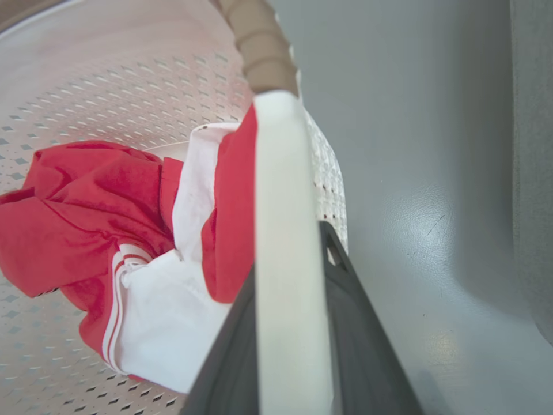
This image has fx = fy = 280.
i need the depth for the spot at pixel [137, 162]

In camera coordinates, the spot at pixel [137, 162] has a depth of 0.19 m.

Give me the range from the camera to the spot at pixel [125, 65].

In camera coordinates, the spot at pixel [125, 65] has a depth of 0.15 m.

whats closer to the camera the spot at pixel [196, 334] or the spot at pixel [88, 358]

The spot at pixel [196, 334] and the spot at pixel [88, 358] differ in depth, and the closer of them is the spot at pixel [196, 334].

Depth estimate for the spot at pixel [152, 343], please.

Relative to the camera, the spot at pixel [152, 343] sits at a depth of 0.16 m.

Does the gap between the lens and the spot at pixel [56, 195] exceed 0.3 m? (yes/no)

no

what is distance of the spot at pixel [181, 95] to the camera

Seen from the camera, the spot at pixel [181, 95] lies at a depth of 0.17 m.

